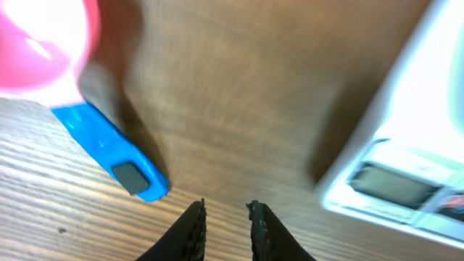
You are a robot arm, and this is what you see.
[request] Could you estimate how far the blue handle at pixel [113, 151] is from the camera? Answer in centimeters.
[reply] Roughly 13.3cm
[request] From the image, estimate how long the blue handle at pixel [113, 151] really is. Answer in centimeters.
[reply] Roughly 7.7cm
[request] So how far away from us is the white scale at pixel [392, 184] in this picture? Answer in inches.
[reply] Roughly 6.0in
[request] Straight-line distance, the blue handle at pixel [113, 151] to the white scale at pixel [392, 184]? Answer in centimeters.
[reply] Roughly 17.5cm
